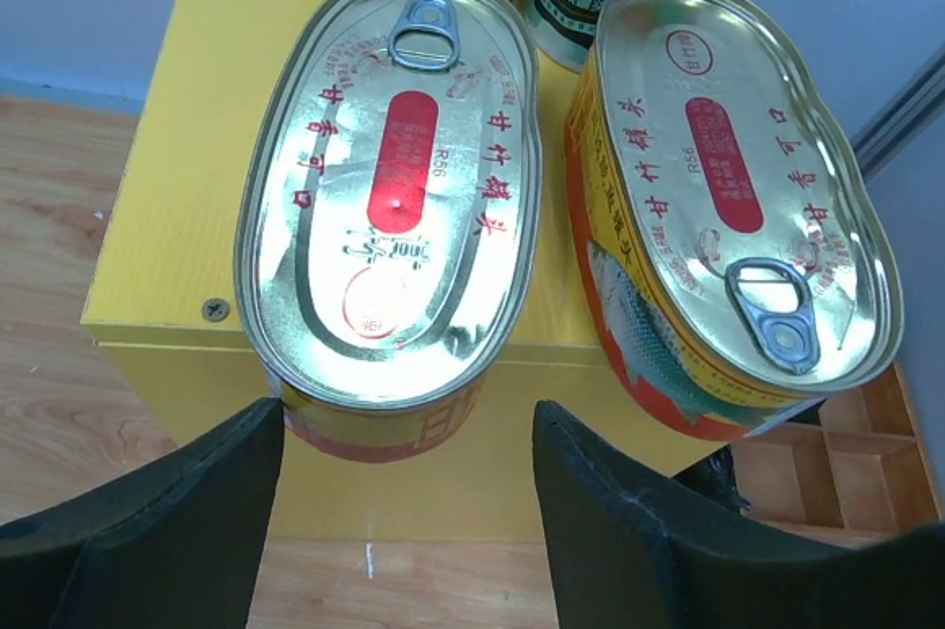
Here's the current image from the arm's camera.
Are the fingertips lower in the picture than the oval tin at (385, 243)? Yes.
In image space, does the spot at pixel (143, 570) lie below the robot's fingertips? Yes.
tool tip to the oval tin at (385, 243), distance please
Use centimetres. 4.0 cm.
